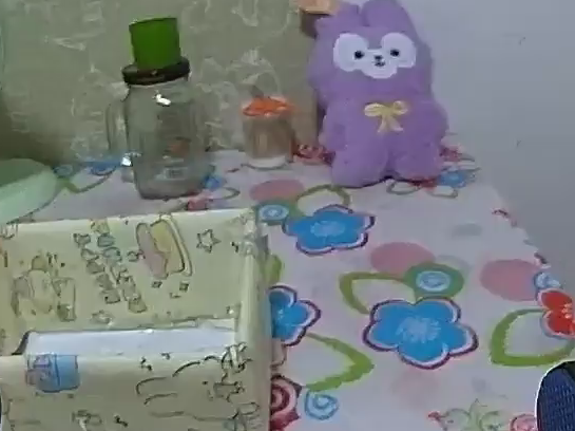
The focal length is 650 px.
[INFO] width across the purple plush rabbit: 12.2 cm.
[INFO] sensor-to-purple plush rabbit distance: 67.9 cm.
